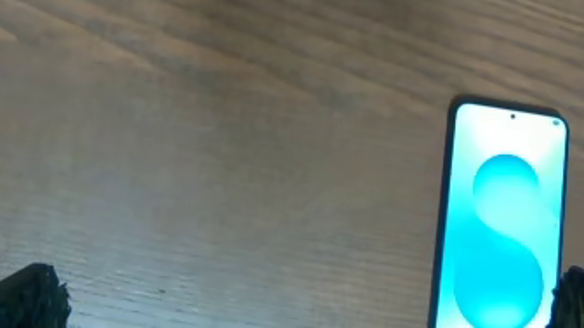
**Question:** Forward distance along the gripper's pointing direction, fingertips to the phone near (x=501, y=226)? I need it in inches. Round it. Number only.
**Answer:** 7

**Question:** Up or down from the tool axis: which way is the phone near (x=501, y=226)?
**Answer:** down

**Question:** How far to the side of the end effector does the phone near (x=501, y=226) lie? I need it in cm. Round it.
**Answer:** 11 right

